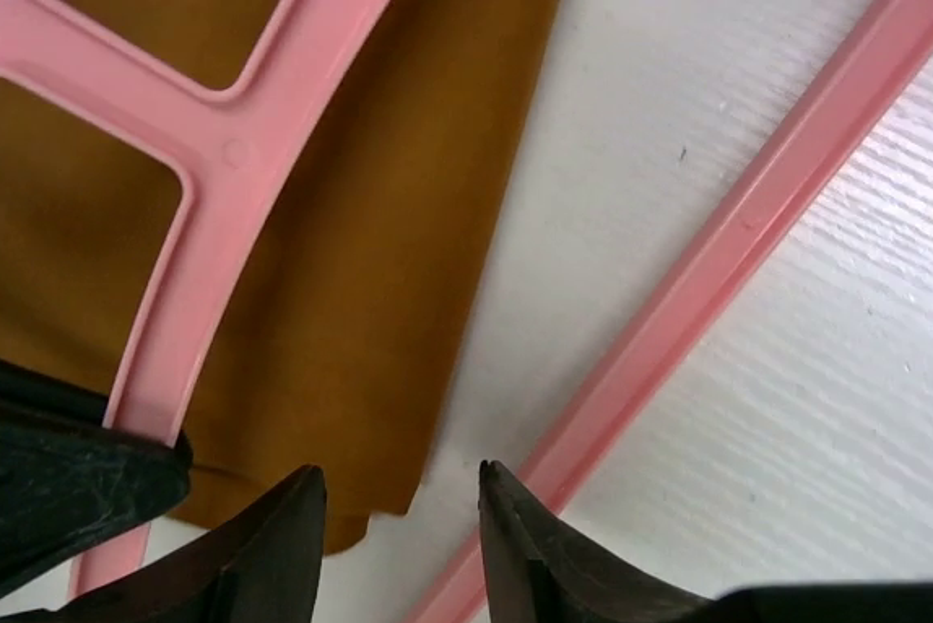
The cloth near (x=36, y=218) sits 6.0in from the gripper's fingertips.
